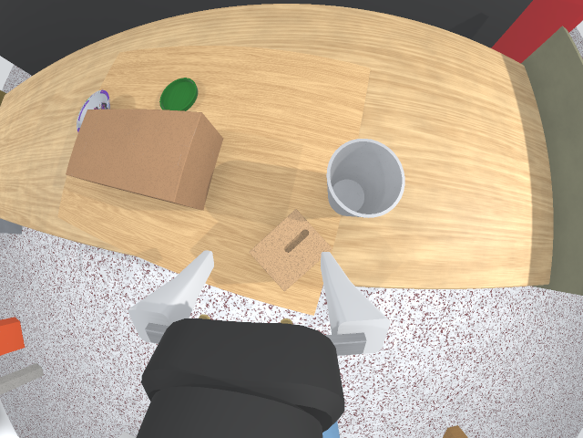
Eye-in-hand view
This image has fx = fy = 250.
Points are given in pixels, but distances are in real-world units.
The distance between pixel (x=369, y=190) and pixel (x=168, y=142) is 0.25 m.
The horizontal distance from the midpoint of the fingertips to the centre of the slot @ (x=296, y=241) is 0.02 m.
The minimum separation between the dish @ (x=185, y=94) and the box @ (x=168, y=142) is 0.03 m.
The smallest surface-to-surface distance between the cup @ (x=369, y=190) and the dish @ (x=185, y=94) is 0.25 m.
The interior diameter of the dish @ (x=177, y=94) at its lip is 0.06 m.
